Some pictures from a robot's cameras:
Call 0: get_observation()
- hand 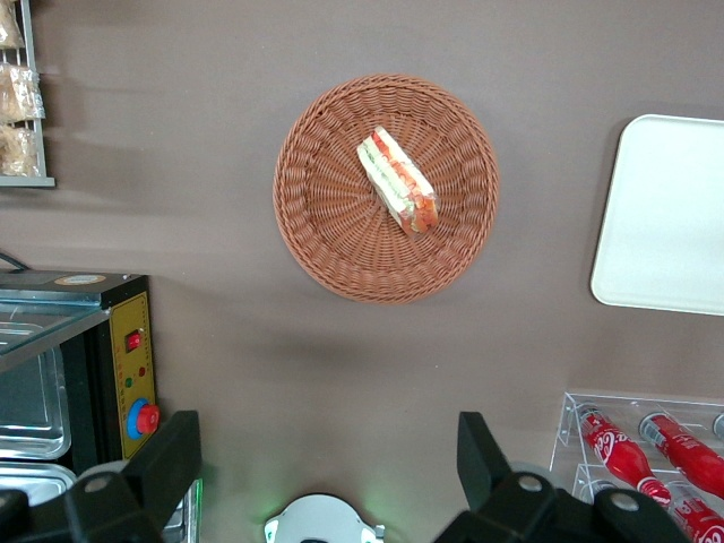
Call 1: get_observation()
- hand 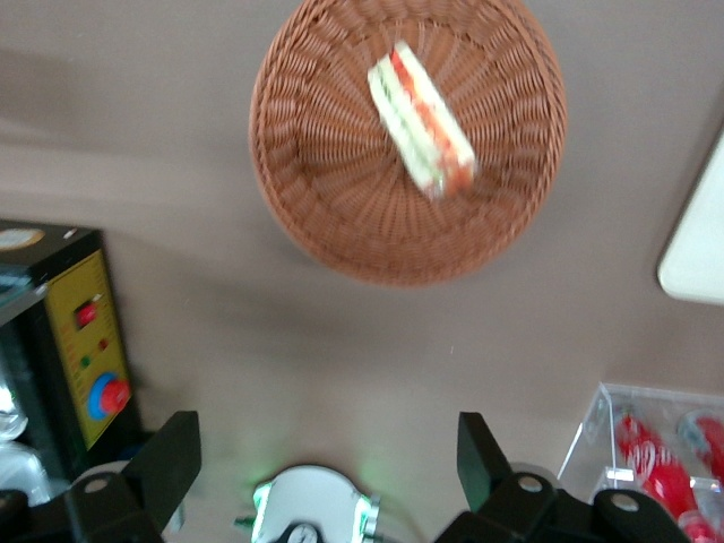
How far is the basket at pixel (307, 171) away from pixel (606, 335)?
417 millimeters
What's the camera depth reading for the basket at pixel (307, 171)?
474 millimeters
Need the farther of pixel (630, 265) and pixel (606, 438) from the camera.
Pixel (606, 438)
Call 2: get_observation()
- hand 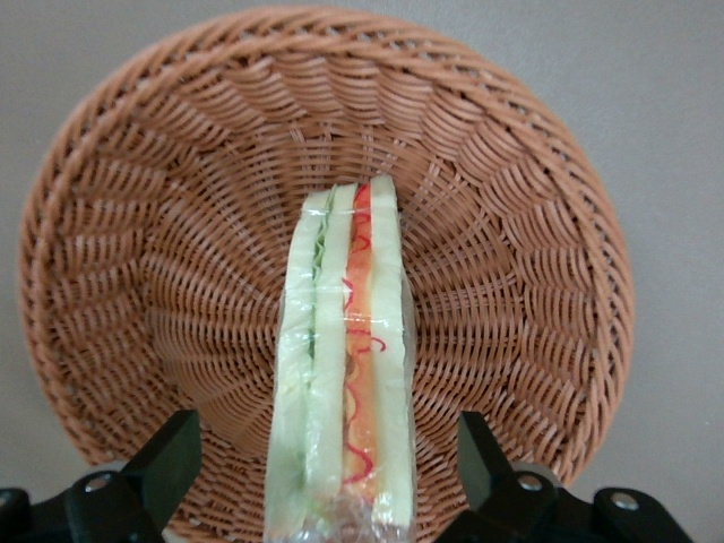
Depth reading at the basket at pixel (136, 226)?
242 millimeters
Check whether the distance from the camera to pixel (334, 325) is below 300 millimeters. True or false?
True
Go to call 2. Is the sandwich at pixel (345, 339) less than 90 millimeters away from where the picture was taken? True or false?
False
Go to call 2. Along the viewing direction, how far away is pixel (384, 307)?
176 millimeters
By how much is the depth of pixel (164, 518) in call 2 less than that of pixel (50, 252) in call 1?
331 millimeters
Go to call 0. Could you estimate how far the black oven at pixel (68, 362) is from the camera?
549 millimeters
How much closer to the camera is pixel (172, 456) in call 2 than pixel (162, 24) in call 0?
456 millimeters
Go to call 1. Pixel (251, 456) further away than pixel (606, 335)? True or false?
True
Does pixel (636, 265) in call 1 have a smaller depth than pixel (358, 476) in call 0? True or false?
True
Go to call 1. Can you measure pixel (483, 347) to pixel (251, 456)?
395 millimeters
